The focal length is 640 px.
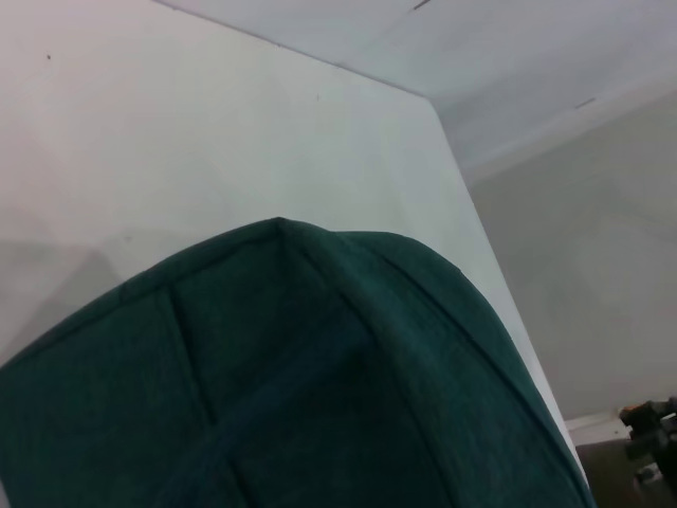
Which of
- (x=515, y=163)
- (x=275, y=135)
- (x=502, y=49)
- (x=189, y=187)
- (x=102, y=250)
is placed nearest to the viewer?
(x=102, y=250)

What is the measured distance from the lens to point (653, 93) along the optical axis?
4.757ft

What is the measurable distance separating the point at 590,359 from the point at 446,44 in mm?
1254

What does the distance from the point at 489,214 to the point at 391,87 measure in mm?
1043

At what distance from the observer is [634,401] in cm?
171.1

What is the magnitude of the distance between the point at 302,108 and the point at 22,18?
28.1cm

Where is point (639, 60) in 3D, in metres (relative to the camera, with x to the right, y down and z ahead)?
(0.525, -0.335, 1.110)

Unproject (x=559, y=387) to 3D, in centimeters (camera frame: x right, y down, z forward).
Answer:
(63.1, 36.4, 180.2)

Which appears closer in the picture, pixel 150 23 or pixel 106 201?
pixel 106 201

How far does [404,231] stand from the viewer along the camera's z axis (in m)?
0.706

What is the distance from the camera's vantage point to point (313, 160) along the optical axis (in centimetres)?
59.7

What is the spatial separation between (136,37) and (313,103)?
0.219m

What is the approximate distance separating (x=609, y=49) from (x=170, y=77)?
77.0cm

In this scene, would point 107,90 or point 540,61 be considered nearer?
point 107,90

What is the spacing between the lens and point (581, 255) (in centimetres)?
169.5

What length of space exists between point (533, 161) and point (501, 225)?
0.194 metres

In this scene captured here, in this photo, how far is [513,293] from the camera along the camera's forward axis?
181.0cm

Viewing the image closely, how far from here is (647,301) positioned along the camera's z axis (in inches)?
64.46

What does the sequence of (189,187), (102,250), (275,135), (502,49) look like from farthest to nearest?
(502,49), (275,135), (189,187), (102,250)

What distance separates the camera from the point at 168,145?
44.0 cm

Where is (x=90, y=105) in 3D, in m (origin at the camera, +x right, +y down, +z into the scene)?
(-0.146, -0.092, 0.395)

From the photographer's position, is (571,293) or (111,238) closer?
(111,238)

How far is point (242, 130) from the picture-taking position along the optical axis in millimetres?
519
